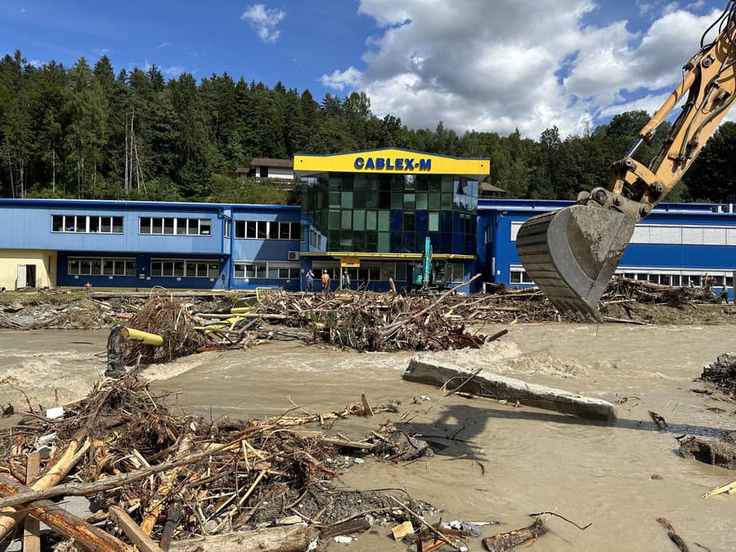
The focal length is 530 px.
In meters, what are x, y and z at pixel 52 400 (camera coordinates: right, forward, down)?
(-6.10, 10.25, 2.40)

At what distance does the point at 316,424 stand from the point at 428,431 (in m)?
1.78

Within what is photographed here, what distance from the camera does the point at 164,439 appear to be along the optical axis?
20.5ft

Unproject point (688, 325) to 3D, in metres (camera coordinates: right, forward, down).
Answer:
(13.68, 22.58, 2.13)

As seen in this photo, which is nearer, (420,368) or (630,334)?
(420,368)

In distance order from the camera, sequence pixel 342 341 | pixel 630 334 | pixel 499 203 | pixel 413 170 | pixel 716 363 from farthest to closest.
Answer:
pixel 499 203 > pixel 413 170 > pixel 630 334 > pixel 342 341 > pixel 716 363

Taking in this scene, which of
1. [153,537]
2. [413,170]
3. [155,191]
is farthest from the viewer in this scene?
[155,191]

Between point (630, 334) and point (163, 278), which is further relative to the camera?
point (163, 278)

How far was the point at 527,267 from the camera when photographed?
19.4 ft

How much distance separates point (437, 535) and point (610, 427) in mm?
5012

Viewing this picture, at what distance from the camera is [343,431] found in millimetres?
8062

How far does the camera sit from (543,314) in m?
23.6

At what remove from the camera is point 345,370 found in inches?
549

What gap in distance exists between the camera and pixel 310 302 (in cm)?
2042

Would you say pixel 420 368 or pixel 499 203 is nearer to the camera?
pixel 420 368

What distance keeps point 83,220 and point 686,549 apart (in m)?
42.1

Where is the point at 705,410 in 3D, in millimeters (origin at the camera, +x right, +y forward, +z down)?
(6282, 9867, 2498)

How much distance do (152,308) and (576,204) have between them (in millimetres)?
11218

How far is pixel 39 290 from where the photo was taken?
104 feet

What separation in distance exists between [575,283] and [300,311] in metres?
15.1

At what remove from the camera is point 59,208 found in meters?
38.6

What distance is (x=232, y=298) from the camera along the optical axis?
78.9 feet

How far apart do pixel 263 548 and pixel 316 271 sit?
35413 millimetres
